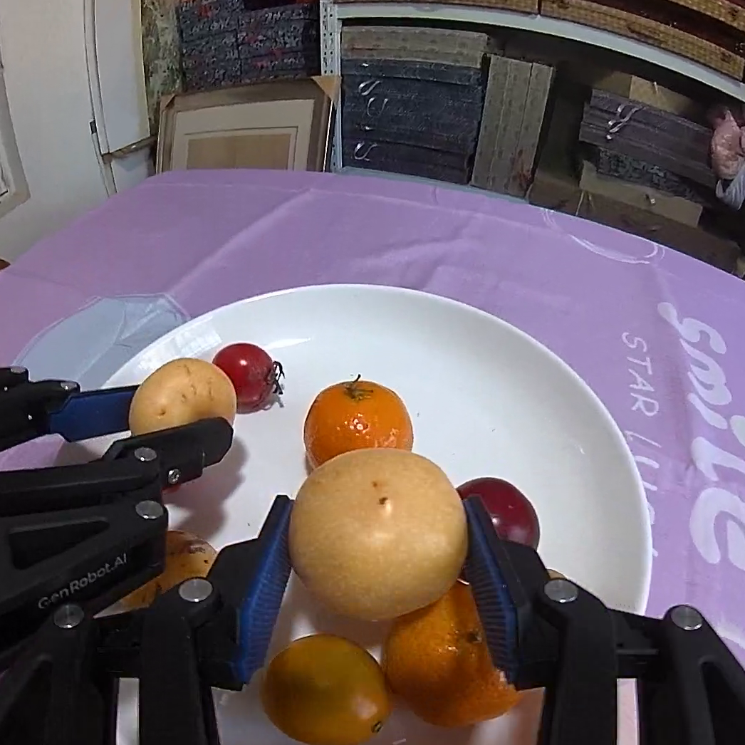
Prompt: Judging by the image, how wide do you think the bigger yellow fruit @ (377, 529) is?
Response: 1.7 in

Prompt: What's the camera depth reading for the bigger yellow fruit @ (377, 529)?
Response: 3.8 in

